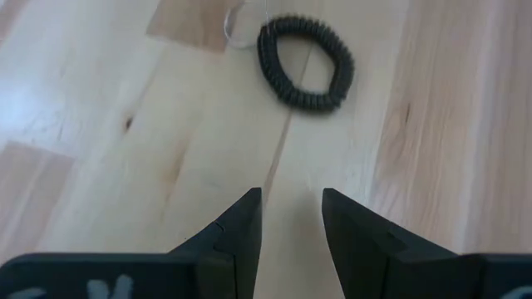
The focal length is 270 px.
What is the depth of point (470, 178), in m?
0.120
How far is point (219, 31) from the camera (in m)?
0.142
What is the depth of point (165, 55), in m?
0.140
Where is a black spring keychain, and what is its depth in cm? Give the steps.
Location: (303, 27)
Opposite edges: (258, 50), (352, 77)
Size in pixels = √((352 - 258)² + (77 - 50)²) = 98 px
Actual size ≈ 4.8 cm
Distance from the camera = focal length × actual size / size in pixels = 270 × 4.8 / 98 = 13.2 cm
